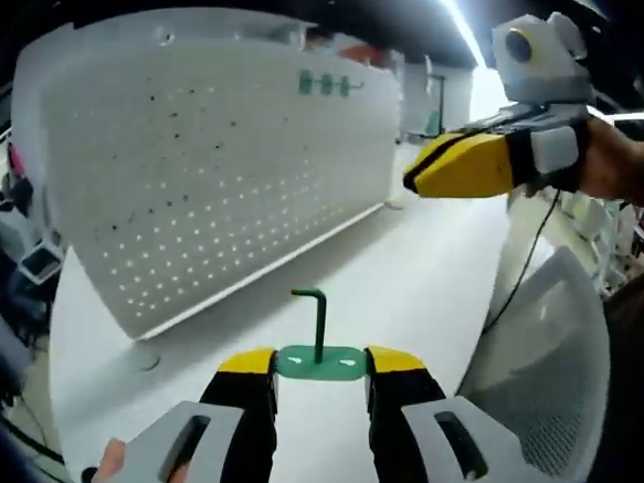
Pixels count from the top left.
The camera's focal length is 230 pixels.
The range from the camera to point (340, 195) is 49.8 cm.
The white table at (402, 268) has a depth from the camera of 42.6 cm.
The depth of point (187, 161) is 23.7 cm.
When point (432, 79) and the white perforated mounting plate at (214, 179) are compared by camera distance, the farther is point (432, 79).
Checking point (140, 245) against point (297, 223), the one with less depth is point (140, 245).
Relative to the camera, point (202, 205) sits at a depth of 27.6 cm.
